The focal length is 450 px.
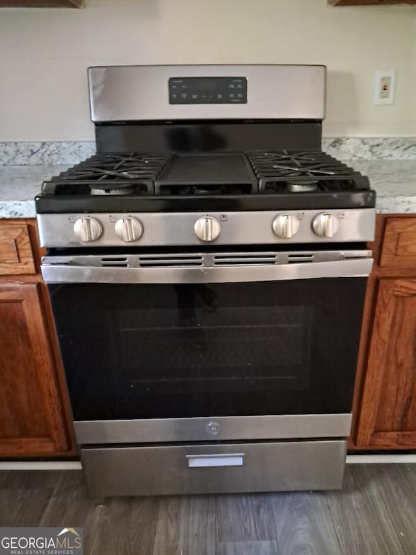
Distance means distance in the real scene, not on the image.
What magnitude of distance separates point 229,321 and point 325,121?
838 millimetres

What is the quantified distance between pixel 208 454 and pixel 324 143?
1038mm

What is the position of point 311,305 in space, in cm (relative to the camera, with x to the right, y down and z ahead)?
(24, 6, 103)

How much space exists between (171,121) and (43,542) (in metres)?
1.23

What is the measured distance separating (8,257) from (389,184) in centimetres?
97

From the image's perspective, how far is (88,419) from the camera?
116 cm

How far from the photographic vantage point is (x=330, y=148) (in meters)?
1.50

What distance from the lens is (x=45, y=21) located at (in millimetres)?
1390

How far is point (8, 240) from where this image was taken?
1.07 meters

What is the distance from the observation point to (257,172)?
3.46ft

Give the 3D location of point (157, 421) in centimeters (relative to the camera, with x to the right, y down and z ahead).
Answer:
(-13, 37, 116)

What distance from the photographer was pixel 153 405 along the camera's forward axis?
3.74 feet

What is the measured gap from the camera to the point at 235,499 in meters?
1.28

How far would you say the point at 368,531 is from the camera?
3.88 feet

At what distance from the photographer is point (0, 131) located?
149cm

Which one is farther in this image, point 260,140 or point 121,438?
point 260,140

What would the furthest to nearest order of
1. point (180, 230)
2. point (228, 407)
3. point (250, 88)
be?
point (250, 88) > point (228, 407) > point (180, 230)

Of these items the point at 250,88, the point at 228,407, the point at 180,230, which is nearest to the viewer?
the point at 180,230

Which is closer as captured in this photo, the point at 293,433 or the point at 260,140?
the point at 293,433

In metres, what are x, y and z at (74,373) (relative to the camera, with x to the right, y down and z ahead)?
(-0.33, 0.24, 1.11)

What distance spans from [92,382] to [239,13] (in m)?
1.18

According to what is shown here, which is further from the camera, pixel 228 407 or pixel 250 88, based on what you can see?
pixel 250 88

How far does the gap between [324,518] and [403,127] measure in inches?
48.4
